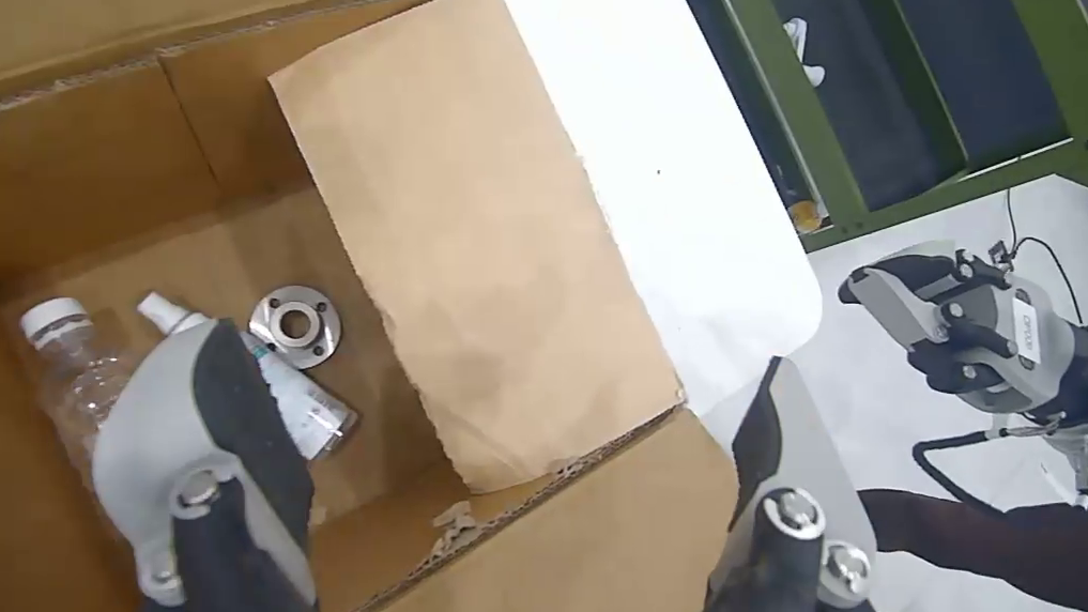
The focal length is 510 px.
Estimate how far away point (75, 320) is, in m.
0.278
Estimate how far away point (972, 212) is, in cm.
168.7
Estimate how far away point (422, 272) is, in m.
0.238
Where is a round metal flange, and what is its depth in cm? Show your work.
Pixel: (297, 323)
Endpoints: (265, 296), (335, 351)
Apparent span = √((335 - 265)² + (351 - 296)²) = 89 px
Actual span ≈ 5.9 cm
Distance from the camera = focal length · actual span / apparent span = 510 · 5.9 / 89 = 33.8 cm
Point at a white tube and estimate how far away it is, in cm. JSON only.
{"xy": [297, 402], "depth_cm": 31.0}
